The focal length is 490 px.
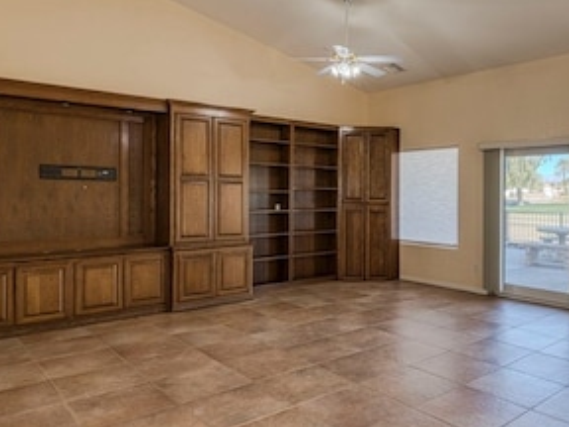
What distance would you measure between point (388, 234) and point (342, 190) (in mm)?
1075

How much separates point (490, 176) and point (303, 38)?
3.38m

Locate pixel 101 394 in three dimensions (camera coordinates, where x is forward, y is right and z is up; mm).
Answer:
(4047, -1264, -1325)

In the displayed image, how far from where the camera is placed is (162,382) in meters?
4.20

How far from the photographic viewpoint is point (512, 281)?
6.52m

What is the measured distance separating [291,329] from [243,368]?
1211 mm

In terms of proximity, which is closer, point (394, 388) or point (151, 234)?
point (394, 388)

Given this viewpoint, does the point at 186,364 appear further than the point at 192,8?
No

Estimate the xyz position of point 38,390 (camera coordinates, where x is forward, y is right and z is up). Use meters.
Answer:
(4.20, -1.74, -1.31)

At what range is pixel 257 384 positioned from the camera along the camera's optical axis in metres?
4.00

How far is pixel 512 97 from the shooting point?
629 cm

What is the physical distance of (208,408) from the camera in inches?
143

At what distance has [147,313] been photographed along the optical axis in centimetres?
653

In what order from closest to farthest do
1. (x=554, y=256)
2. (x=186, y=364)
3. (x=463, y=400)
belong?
(x=463, y=400) < (x=186, y=364) < (x=554, y=256)

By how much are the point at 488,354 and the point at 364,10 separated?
411 cm

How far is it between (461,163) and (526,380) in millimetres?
4155

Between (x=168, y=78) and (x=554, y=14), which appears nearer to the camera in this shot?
(x=554, y=14)

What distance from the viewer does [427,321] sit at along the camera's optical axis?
5508 mm

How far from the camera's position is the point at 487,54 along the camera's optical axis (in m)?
6.10

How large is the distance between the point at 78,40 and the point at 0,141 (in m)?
1.43

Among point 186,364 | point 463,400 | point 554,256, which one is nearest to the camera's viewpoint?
point 463,400

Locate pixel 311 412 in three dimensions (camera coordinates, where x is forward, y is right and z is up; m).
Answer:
(3.43, 0.23, -1.35)

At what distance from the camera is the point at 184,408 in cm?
367
